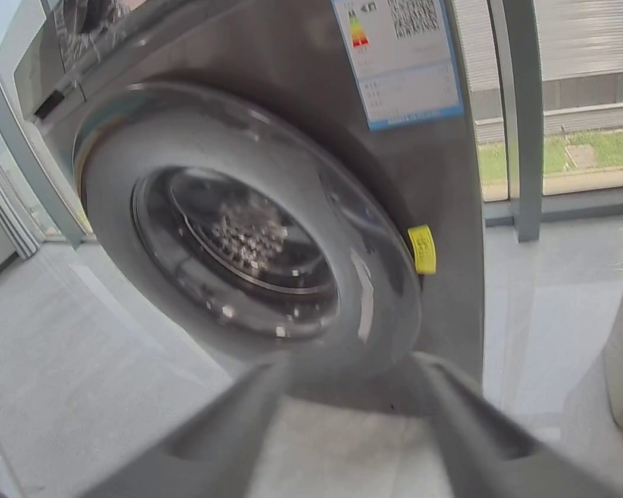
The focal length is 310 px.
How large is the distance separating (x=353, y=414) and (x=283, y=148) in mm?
611

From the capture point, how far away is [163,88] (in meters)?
0.24

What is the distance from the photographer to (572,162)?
66.5cm

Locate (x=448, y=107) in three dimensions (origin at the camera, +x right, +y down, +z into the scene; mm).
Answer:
(89, -90, 175)

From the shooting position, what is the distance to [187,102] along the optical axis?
0.784 feet

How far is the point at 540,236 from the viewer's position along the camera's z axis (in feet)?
2.52

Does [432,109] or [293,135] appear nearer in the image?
[432,109]

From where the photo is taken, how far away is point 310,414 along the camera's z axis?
0.68 meters

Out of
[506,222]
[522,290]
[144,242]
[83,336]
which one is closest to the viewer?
[144,242]

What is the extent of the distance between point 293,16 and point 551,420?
72.9 centimetres

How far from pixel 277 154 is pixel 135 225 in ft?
0.95

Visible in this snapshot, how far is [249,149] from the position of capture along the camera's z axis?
0.25 metres

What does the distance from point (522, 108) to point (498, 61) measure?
0.415ft

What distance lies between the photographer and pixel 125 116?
275mm

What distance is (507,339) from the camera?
2.017ft

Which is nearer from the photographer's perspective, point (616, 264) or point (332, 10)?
point (332, 10)

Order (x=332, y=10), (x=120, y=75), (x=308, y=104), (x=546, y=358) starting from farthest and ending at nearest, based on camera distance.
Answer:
(x=546, y=358) > (x=120, y=75) > (x=308, y=104) > (x=332, y=10)

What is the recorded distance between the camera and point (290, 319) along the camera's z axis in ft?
1.61

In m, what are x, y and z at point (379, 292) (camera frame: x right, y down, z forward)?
(0.070, 0.047, 0.322)

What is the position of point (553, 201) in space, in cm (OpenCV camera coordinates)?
(72.4, -11.8, 75.6)

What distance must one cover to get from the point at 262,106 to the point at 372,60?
94 millimetres

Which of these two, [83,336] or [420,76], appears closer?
[420,76]

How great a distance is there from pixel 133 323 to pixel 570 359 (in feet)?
4.69
